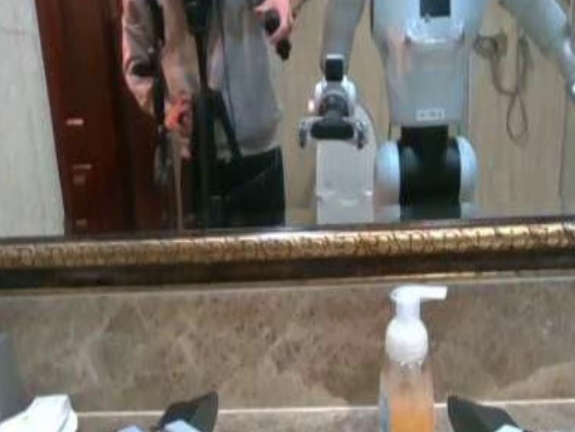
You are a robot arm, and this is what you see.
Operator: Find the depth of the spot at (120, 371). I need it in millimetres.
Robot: about 504 millimetres
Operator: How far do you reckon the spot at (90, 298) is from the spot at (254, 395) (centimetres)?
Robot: about 18.5 centimetres
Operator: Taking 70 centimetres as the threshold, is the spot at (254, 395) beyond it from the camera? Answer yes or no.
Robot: no
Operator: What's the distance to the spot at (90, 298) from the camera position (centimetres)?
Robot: about 49.7 centimetres
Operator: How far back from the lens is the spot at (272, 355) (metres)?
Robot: about 0.487 metres
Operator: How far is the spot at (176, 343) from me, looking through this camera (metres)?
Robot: about 0.495 metres
